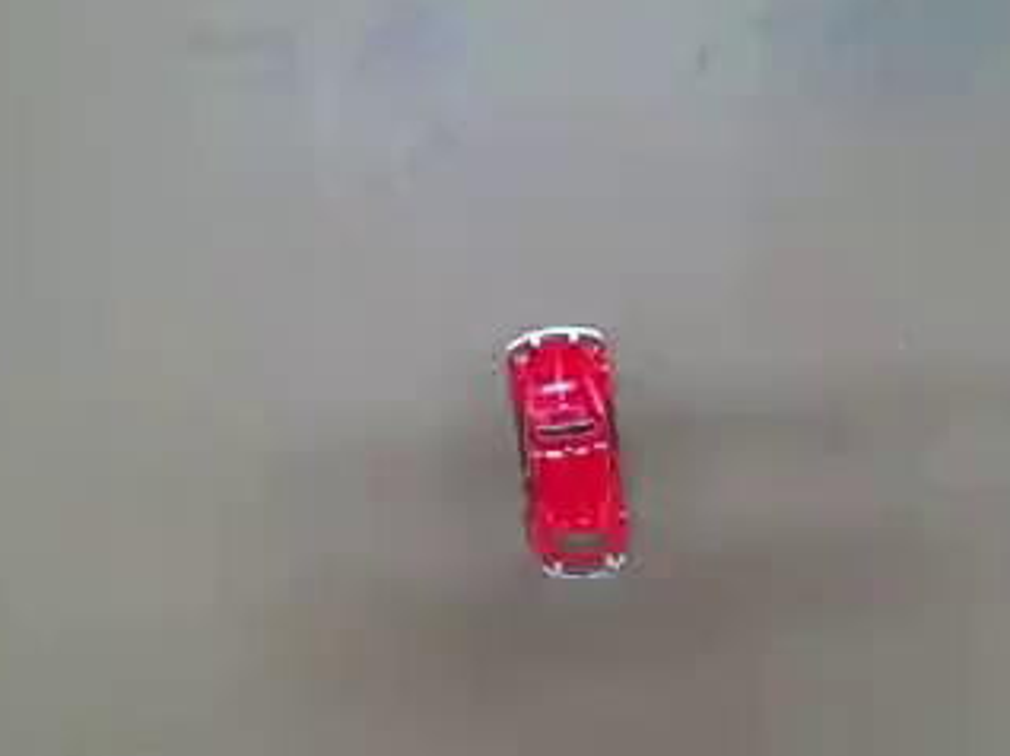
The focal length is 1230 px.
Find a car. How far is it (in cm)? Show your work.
Position in the image: (570, 459)
Edges: (555, 327), (583, 576)
Apparent size = √((583 - 555)² + (576 - 327)²) = 251 px
Actual size ≈ 11.4 cm
Depth = focal length · actual size / apparent size = 1230 · 11.4 / 251 = 55.9 cm
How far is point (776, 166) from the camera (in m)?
0.550
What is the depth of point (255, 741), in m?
0.594
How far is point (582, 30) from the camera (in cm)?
54.1
